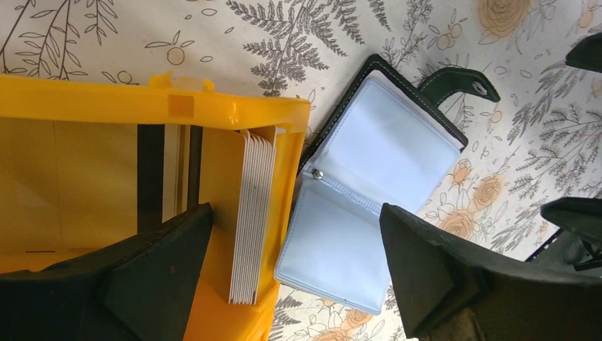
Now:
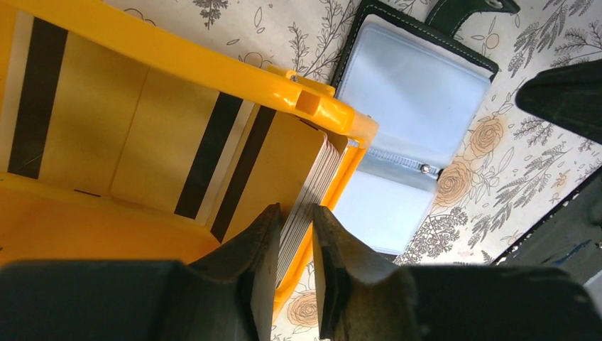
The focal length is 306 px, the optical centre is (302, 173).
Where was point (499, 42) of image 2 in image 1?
[501, 118]
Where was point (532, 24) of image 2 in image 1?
[526, 104]
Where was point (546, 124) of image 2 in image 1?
[534, 182]
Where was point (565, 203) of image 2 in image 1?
[546, 246]
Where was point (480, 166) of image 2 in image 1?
[480, 217]
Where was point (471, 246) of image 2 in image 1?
hidden
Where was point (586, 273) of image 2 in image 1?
hidden
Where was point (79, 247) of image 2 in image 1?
hidden
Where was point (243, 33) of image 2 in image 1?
hidden
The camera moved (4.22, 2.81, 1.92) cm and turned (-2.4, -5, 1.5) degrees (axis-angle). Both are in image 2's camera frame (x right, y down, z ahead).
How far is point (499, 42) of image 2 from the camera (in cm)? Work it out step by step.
Match in image 1: (501, 118)
Lens distortion: small
Corrected for the turn = (501, 118) rotated by (2.4, 5, -1.5) degrees = (542, 95)
Parallax in y = 95 - 42 = 53 px
Pixels from centre = 95 - 173 = -78 px
Depth = (focal length * move down - pixels from centre * move ahead) / parallax = (306 * 2.81 - (-78) * 1.92) / 53 = (859.86 - (-149.76)) / 53 = 1009.62 / 53 = 19.0 cm
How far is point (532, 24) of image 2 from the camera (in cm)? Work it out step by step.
Match in image 1: (526, 104)
Lens distortion: small
Corrected for the turn = (526, 104) rotated by (2.4, 5, -1.5) degrees = (571, 78)
Parallax in y = 78 - 24 = 54 px
Pixels from centre = 78 - 173 = -95 px
Depth = (focal length * move down - pixels from centre * move ahead) / parallax = (306 * 2.81 - (-95) * 1.92) / 54 = (859.86 - (-182.4)) / 54 = 1042.26 / 54 = 19.3 cm
